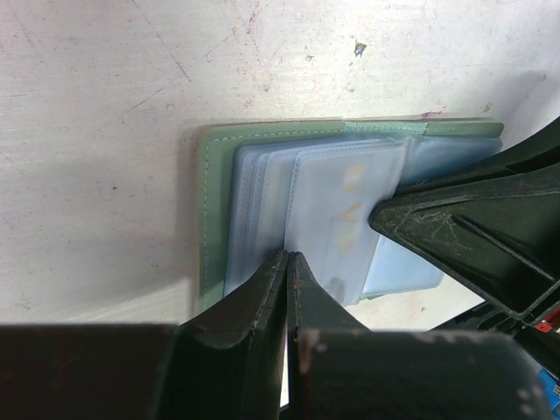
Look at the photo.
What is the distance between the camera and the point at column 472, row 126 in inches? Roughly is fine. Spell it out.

Seven inches.

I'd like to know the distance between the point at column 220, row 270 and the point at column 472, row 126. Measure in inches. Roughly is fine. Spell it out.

Six inches.

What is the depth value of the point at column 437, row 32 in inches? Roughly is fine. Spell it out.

Six inches.

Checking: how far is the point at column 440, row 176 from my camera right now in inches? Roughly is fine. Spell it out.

Seven inches.

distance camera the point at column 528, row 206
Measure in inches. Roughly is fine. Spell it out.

Six inches.

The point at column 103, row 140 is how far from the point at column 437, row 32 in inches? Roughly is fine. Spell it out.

Five inches.

